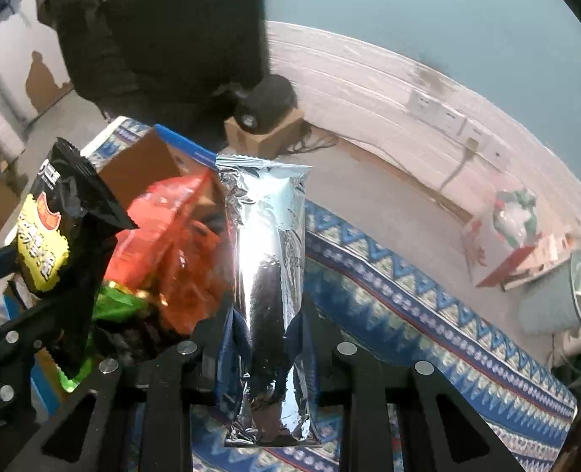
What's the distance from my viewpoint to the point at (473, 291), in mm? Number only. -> 671
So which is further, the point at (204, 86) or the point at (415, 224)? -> point at (415, 224)
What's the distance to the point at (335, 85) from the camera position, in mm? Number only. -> 736
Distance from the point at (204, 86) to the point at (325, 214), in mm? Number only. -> 616
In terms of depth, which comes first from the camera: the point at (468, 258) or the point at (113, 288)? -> point at (113, 288)
